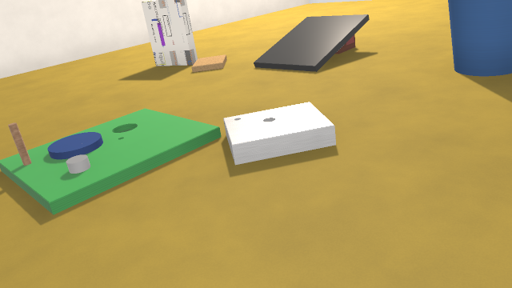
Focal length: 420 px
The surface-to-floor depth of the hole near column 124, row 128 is 0.6 centimeters.
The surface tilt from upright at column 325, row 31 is 73 deg.
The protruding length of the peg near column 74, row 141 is 0.6 centimeters.
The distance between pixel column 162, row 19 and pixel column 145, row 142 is 38.5 centimeters.
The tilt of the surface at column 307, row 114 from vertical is 90 deg.
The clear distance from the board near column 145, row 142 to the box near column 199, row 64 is 19.5 centimeters.
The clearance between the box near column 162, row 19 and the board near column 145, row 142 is 25.1 centimeters.
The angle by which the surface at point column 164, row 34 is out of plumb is 0 deg.
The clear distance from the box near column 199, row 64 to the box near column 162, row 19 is 0.6 centimeters.
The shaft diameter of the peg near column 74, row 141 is 4.4 centimeters.
